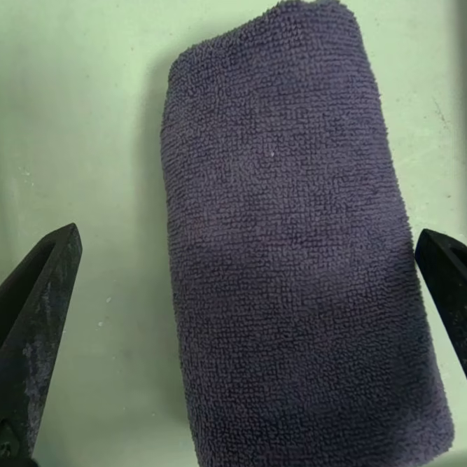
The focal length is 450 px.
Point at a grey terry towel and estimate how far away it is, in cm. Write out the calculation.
Pixel: (314, 387)
Edges: (171, 273), (407, 222)
Size in pixels = sqrt((407 - 171)^2 + (273 - 222)^2) = 241 px
Actual size: about 6.5 cm
Distance from the camera = focal length * actual size / size in pixels = 450 * 6.5 / 241 = 12.1 cm
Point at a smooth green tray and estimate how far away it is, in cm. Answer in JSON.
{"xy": [61, 61], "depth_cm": 15.6}
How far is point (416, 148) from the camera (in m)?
0.156
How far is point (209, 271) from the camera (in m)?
0.116
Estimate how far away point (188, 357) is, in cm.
12.2
